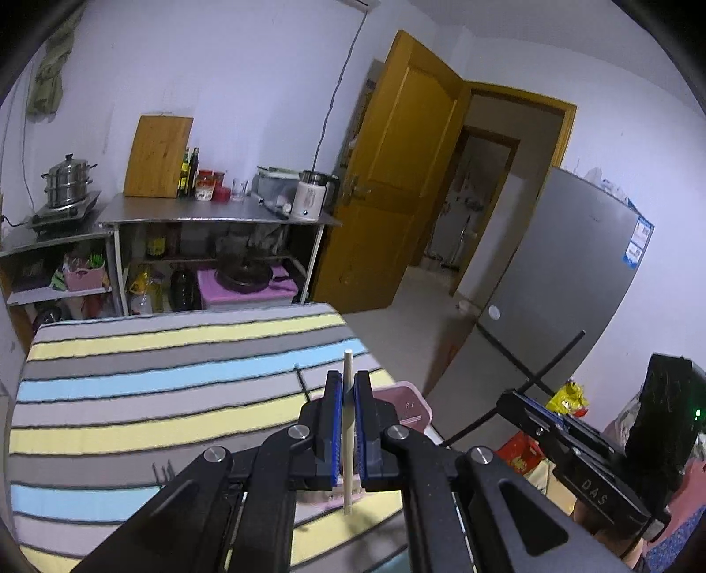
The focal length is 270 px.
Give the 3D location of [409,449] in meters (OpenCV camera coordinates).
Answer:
(0.018, 0.042, 0.071)

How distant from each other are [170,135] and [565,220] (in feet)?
5.918

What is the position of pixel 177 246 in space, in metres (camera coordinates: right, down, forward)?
(-0.941, -0.341, 1.239)

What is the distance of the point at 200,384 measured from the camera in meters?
0.391

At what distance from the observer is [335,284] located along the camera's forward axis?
1776 millimetres

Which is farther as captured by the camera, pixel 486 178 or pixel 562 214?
pixel 486 178

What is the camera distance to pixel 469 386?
1145 millimetres

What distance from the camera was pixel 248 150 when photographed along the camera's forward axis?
1269 mm

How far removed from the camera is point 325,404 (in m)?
0.093

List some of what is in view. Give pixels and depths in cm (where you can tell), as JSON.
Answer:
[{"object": "pale wooden chopstick", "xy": [347, 366]}, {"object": "fork", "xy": [166, 471], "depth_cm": 25.0}, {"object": "table stand metal shelves", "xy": [211, 217], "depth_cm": 99.5}, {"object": "yellow door", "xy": [405, 176], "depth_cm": 156.8}, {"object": "grey fridge", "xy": [568, 272], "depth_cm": 76.0}]

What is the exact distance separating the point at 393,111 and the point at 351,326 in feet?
4.758

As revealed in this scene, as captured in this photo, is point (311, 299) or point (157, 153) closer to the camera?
point (157, 153)

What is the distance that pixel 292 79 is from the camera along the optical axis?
1.117 m

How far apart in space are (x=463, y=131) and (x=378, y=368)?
3360 mm

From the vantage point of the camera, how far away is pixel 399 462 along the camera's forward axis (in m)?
0.070

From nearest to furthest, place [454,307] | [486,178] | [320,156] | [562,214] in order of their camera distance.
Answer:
[562,214]
[320,156]
[454,307]
[486,178]

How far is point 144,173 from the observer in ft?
3.127

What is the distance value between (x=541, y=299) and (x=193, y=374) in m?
1.121
